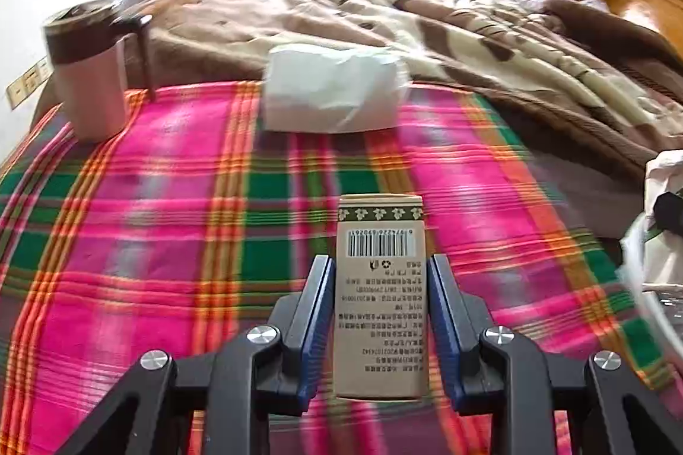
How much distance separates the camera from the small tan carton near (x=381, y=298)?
9.6 cm
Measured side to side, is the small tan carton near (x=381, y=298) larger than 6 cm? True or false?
false
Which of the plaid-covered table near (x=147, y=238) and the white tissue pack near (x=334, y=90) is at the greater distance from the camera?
the white tissue pack
